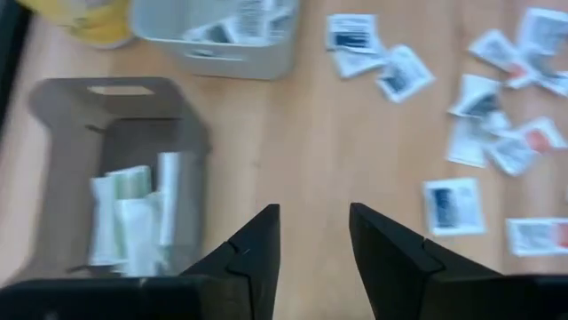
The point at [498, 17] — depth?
Along the camera's viewing axis, the point at [498, 17] is 292mm out.
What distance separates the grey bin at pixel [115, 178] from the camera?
The scene depth at the grey bin at pixel [115, 178] is 291mm.
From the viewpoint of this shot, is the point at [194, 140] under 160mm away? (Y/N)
N.
